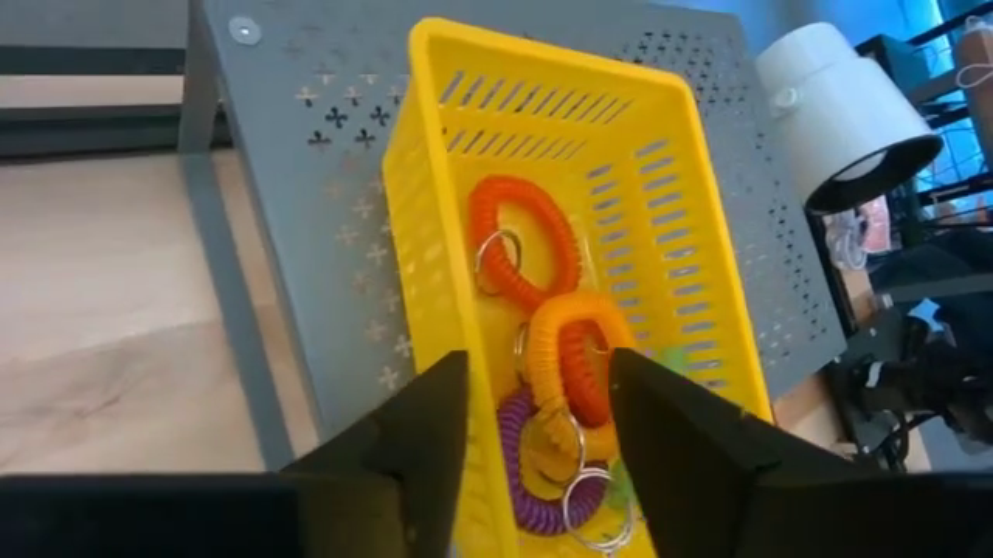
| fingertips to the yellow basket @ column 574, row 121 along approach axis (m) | 0.093 |
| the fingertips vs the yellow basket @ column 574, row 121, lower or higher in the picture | lower |
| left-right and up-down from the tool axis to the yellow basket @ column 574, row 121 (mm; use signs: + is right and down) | (+16, -49) |
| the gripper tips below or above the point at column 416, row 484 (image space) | above |
